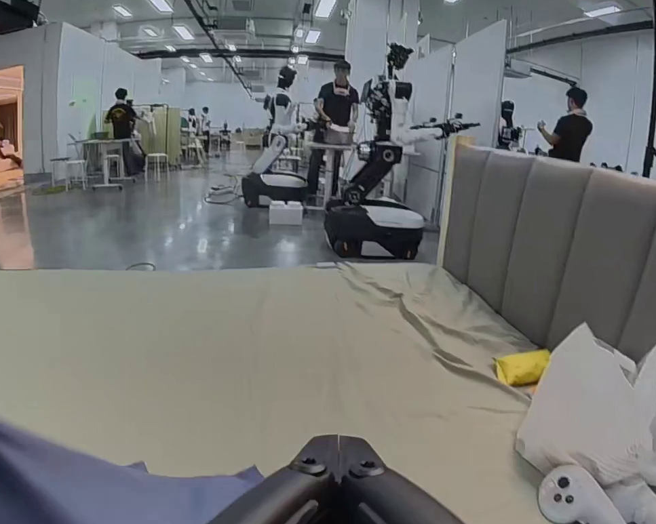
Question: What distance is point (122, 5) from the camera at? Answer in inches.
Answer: Roughly 218.1in

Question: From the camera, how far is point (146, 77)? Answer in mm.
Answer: Roughly 6133mm

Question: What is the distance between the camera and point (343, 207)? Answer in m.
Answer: Roughly 2.628m

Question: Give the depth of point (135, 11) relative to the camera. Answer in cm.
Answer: Roughly 572.9cm

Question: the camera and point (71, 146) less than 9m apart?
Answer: Yes

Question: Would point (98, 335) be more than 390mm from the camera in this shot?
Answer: Yes

